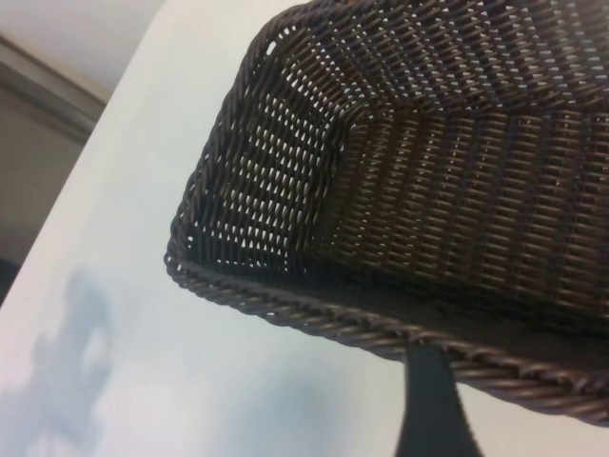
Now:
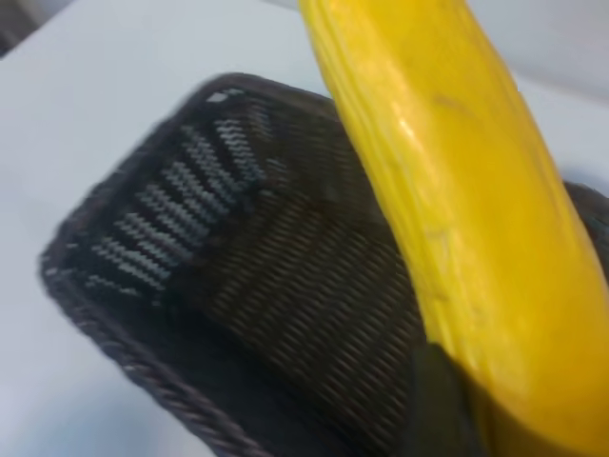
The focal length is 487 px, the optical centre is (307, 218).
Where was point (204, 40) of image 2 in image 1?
[245, 24]
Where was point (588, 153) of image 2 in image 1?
out of view
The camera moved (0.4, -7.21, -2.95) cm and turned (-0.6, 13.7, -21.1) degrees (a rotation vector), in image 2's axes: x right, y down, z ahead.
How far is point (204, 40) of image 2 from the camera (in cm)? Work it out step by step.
Match in image 1: (245, 24)
Lens distortion: small
Without the rotation = (245, 24) rotated by (0.6, -13.7, 21.1) degrees = (204, -22)
Shift in y = -22 - 40 = -62 px
Pixels from centre = -22 - 218 = -240 px
Depth = (focal length * move down - pixels from centre * move ahead) / shift = (487 * (-7.21) - (-240) * (-2.95)) / (-62) = (-3511.27 - 708) / (-62) = -4219.27 / (-62) = 68.1 cm
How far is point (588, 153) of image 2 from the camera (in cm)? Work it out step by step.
Match in image 1: out of view, so can't triangulate
Estimated depth ~ 45.1 cm
